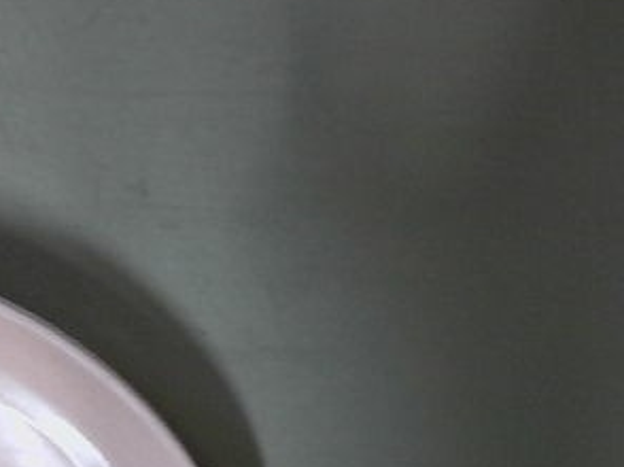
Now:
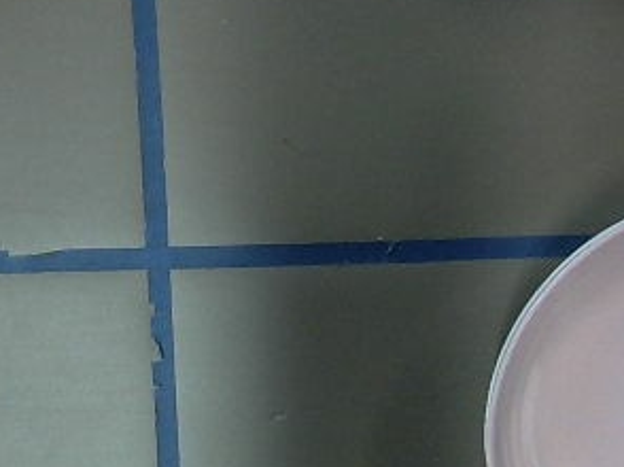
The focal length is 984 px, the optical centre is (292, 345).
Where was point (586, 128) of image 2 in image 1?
out of view
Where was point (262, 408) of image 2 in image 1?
out of view
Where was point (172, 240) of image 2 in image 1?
out of view
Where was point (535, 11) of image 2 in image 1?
out of view
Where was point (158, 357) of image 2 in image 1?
out of view
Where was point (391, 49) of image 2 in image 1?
out of view
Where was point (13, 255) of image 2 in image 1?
out of view
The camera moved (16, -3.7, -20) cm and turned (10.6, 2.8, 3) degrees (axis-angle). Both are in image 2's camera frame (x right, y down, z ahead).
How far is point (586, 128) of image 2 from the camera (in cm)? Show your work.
Match in image 1: out of view, so can't triangulate
Depth ≈ 42.4 cm
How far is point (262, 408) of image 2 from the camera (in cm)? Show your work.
Match in image 1: out of view, so can't triangulate
Depth ≈ 44.8 cm
